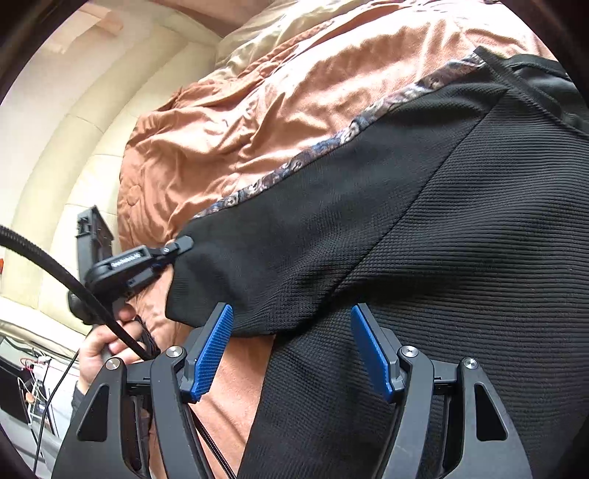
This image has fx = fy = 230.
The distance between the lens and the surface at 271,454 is 113 millimeters.
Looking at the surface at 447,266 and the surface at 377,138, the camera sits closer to the surface at 447,266.
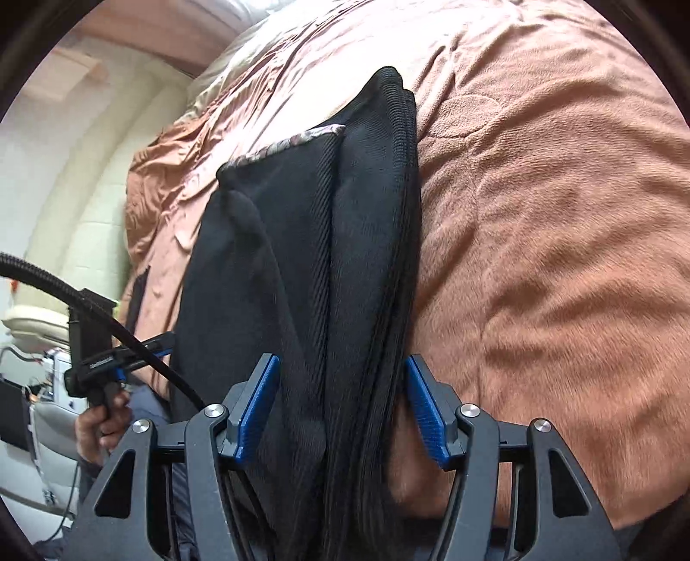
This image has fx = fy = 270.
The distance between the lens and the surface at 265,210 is 183 millimeters.
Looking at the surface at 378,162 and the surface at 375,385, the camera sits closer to the surface at 375,385.
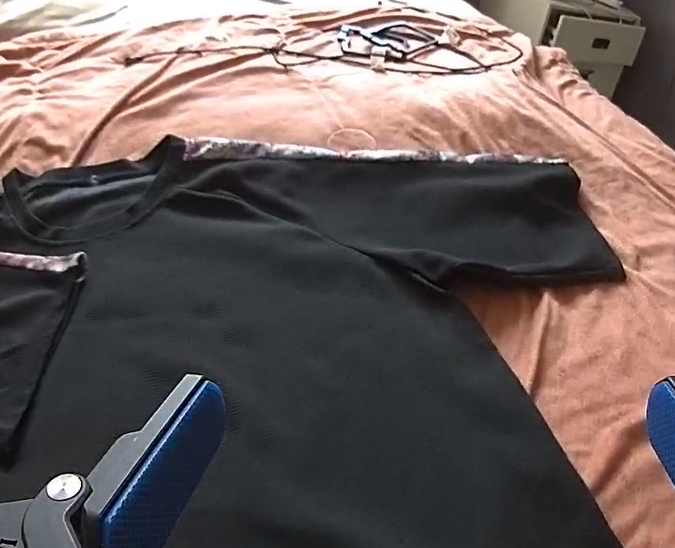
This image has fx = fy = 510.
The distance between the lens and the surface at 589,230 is 469 millimeters.
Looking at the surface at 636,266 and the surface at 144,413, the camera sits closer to the surface at 144,413.
